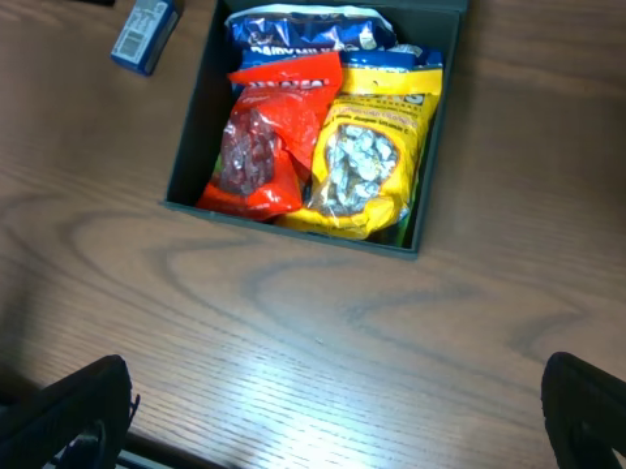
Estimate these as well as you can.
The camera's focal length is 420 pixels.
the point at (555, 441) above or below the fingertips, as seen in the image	below
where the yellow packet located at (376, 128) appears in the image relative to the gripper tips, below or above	above
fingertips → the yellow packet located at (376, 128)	10 inches
